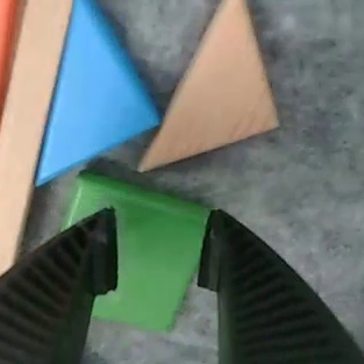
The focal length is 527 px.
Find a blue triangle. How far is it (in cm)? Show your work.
Pixel: (94, 91)
Opposite edges: (56, 84), (154, 106)
Apparent size = sqrt((154 - 56)**2 + (106 - 84)**2) = 100 px
True size ~ 2.3 cm
Depth = focal length * true size / apparent size = 527 * 2.3 / 100 = 12.1 cm
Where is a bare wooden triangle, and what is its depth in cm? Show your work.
Pixel: (217, 91)
Opposite edges: (185, 72), (277, 120)
Apparent size = sqrt((277 - 185)**2 + (120 - 72)**2) = 104 px
True size ~ 2.4 cm
Depth = focal length * true size / apparent size = 527 * 2.4 / 104 = 12.2 cm
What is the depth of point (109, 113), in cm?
11.9
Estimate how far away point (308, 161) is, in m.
0.13
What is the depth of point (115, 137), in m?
0.12
